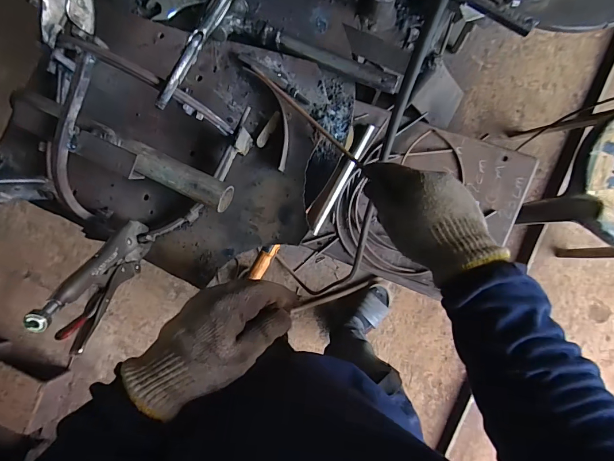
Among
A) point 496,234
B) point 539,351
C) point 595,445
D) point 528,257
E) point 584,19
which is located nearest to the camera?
point 595,445

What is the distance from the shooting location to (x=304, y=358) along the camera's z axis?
1.327ft

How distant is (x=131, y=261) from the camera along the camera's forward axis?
1.232ft

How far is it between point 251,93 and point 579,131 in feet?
3.961

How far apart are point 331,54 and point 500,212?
1.501 feet

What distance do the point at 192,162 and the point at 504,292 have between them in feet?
1.200

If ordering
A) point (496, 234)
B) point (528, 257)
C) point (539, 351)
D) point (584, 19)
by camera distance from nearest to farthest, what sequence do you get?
1. point (539, 351)
2. point (584, 19)
3. point (496, 234)
4. point (528, 257)

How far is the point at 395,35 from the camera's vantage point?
1.503ft

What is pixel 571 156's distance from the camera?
114.2 centimetres

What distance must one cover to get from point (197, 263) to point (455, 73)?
3.937ft

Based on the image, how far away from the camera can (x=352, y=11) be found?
463 mm

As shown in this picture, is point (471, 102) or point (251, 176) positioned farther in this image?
point (471, 102)

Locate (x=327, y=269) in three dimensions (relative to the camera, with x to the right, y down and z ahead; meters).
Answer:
(0.071, 0.138, 1.257)

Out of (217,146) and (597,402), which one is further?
(217,146)

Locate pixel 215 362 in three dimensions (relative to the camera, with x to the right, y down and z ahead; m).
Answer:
(-0.077, 0.112, 0.299)

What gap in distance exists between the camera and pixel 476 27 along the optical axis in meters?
1.194

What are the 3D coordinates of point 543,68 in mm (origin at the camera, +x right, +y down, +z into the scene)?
(788, -539, 1182)

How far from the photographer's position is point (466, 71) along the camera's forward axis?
4.037ft

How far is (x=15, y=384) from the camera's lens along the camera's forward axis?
1227mm

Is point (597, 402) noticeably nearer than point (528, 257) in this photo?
Yes

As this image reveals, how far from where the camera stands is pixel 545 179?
116.2 cm

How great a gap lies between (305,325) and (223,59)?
972 millimetres

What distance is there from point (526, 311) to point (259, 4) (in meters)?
0.471
